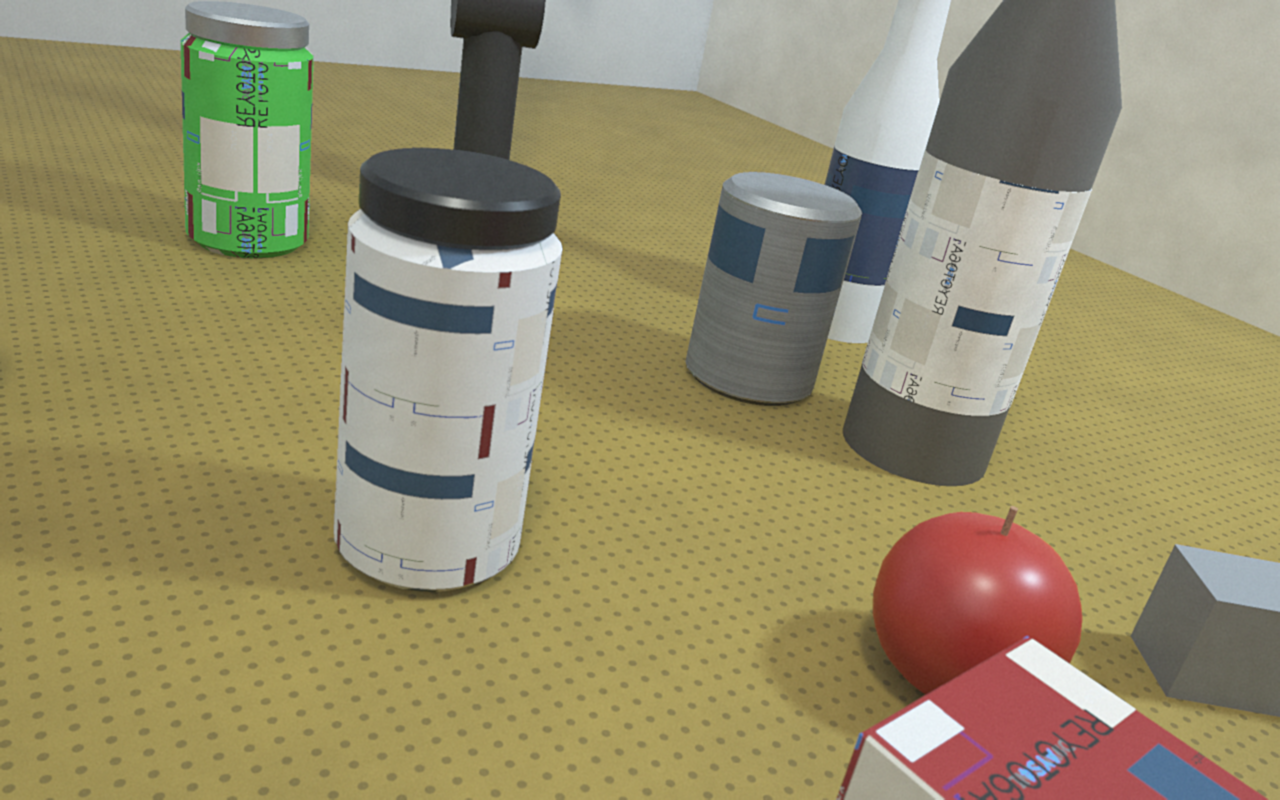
The can at 770,287 lies at a distance from the jar at 442,363 of about 9.5 inches.
In this image, the depth of the can at 770,287 is roughly 20.1 inches.
The z-distance from the camera to the jar at 442,363 is 12.3 inches.
Of the spot at 543,251 and the spot at 463,31, the more remote from the camera is the spot at 463,31.
Checking the spot at 723,79 against the spot at 359,397, the one with less depth is the spot at 359,397.
